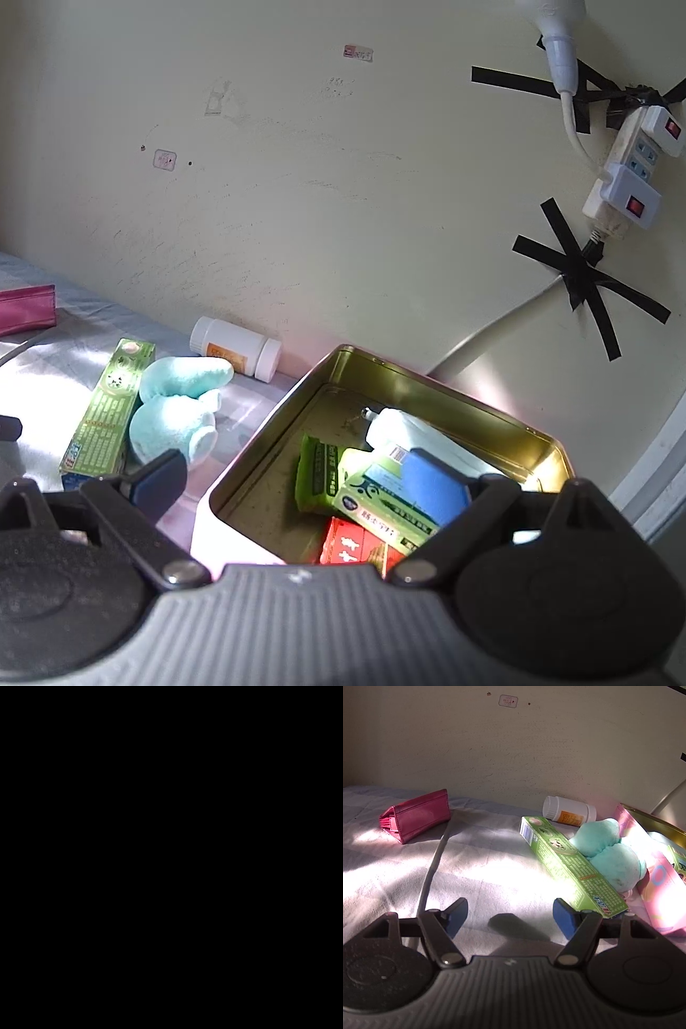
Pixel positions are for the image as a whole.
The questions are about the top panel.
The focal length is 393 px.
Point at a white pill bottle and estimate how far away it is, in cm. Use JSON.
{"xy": [237, 349], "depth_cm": 44.0}
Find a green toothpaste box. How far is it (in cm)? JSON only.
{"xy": [110, 406], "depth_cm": 29.7}
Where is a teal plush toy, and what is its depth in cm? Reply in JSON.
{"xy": [178, 406], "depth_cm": 28.3}
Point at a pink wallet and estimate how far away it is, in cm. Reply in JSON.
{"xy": [18, 312], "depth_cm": 37.3}
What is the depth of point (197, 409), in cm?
28.6
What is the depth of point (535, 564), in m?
0.051
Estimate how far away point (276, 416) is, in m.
0.302
